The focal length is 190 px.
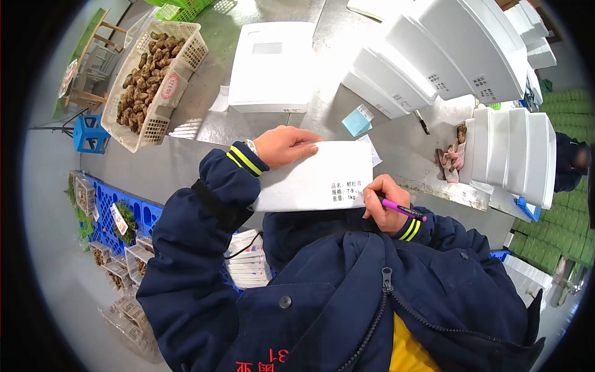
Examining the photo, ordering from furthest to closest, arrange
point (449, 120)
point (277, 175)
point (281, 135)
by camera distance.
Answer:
point (449, 120)
point (277, 175)
point (281, 135)

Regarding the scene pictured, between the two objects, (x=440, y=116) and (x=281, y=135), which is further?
(x=440, y=116)

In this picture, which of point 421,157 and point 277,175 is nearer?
point 277,175

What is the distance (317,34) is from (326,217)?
64.8cm

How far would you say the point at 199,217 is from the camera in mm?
203

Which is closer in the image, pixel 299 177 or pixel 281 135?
pixel 281 135

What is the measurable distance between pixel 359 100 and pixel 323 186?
41.3cm

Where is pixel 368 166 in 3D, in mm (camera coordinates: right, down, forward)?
(102, -36, 332)

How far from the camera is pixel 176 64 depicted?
39.0 centimetres

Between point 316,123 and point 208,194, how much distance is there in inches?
17.98

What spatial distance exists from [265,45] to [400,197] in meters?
0.64

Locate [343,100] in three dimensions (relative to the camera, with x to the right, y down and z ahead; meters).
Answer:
(0.107, -0.285, 0.585)

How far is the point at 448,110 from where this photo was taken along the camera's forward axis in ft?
2.00

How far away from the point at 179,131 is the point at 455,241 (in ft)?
2.85

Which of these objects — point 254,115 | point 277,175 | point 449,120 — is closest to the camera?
point 277,175

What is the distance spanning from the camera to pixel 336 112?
0.59m

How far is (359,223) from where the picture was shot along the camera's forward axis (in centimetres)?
37.1

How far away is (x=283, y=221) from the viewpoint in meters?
0.41

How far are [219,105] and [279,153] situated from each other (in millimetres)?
441

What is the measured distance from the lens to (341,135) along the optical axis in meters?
0.60

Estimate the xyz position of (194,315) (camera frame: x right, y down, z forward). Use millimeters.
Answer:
(-133, 146, 147)

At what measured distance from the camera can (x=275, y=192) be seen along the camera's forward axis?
0.32 metres

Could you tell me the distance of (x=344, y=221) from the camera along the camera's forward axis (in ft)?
1.22
